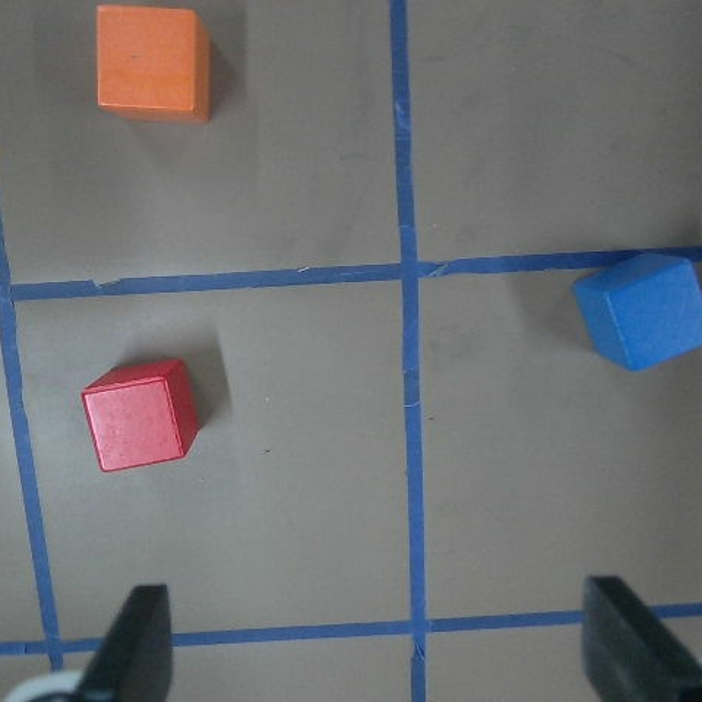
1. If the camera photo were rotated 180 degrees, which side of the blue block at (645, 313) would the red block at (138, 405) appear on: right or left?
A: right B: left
A: right
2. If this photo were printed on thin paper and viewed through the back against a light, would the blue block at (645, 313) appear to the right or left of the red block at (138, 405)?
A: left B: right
A: left
